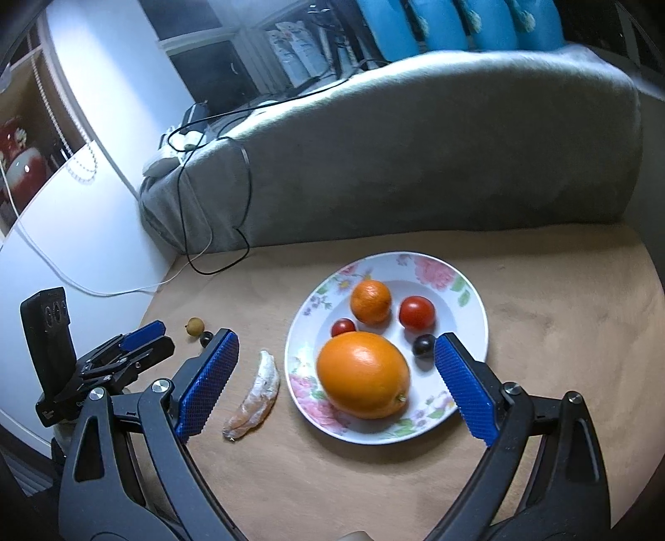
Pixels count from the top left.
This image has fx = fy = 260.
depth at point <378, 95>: 190 mm.
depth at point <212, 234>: 455 mm.
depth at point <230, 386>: 260 mm.
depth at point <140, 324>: 448 mm.
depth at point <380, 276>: 257 mm.
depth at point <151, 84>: 413 mm.
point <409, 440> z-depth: 156 mm.
